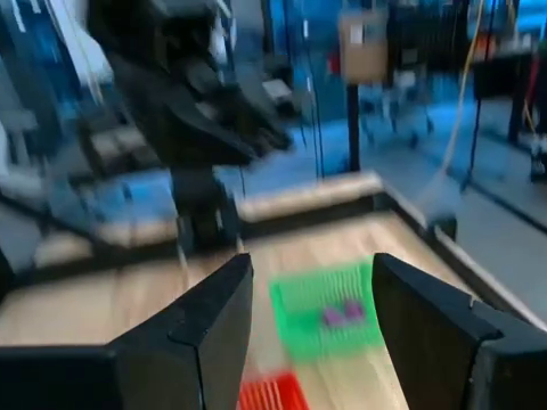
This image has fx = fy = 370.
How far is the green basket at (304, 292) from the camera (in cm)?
50.7
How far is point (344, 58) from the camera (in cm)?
224.4
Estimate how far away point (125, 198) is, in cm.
289.9
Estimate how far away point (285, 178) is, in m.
2.932
